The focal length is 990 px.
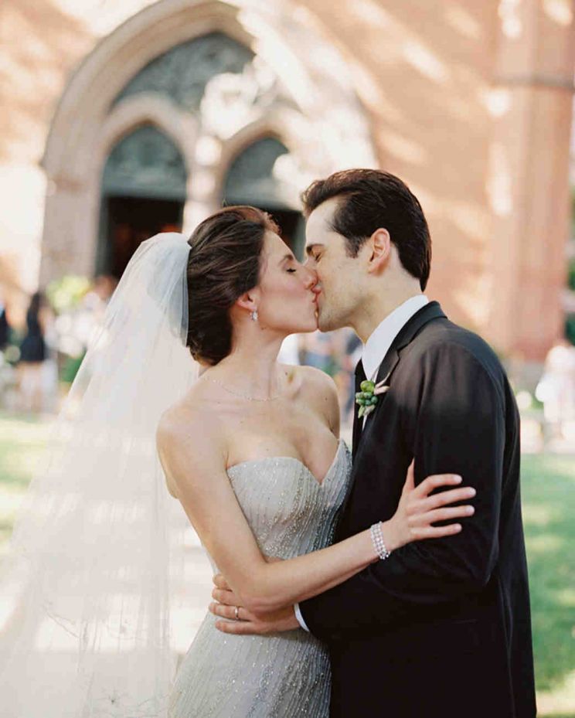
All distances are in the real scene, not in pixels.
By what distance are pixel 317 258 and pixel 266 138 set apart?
14950mm

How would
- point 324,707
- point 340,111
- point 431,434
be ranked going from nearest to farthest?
1. point 431,434
2. point 324,707
3. point 340,111

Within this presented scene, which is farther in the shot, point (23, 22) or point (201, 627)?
point (23, 22)

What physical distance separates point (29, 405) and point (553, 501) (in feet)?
25.1

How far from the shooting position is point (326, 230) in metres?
2.98

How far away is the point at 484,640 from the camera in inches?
99.8

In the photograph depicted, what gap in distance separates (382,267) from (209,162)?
14731 mm

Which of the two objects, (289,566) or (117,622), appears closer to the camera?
(289,566)

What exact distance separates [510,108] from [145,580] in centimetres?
1466

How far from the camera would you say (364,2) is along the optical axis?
54.8 feet

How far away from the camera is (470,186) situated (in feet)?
55.5

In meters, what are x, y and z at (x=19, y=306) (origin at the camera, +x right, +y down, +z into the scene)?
(-4.52, -0.89, 16.72)

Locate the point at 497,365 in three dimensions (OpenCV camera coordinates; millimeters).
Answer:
(540, 18, 2547)

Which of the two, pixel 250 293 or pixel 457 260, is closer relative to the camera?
pixel 250 293

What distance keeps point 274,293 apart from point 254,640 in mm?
1084

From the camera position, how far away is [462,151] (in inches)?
664

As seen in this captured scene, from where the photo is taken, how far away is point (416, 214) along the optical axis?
2.87 metres

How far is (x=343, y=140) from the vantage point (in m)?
16.5

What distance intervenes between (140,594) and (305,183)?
48.1 ft

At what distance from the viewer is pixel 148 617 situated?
3230 millimetres

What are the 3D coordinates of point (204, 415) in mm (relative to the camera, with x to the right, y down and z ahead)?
(-248, 168, 2953)

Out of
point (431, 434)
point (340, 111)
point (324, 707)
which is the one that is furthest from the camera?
point (340, 111)

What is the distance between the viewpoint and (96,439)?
3.35 metres
